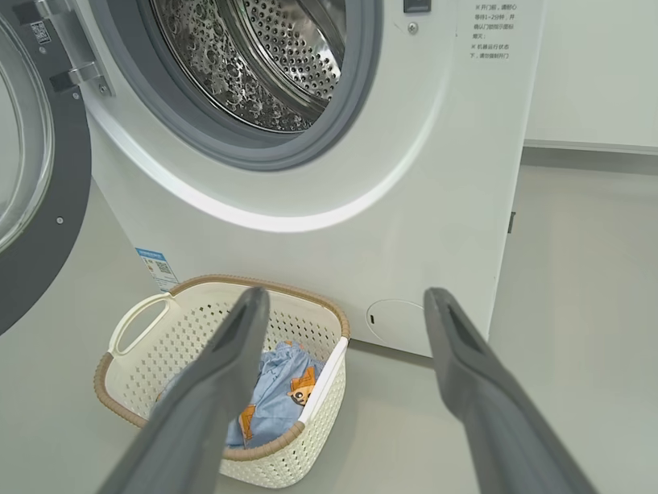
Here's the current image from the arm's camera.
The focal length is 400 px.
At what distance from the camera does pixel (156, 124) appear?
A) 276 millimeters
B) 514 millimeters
B
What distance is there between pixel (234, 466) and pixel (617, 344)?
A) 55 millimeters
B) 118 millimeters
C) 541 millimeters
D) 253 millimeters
C
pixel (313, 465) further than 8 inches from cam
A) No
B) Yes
B
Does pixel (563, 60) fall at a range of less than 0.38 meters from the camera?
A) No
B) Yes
A
